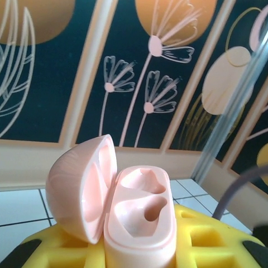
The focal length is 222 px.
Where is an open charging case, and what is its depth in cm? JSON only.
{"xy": [139, 224], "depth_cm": 6.8}
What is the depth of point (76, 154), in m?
0.072
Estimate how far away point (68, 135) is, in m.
0.553
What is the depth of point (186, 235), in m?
0.064
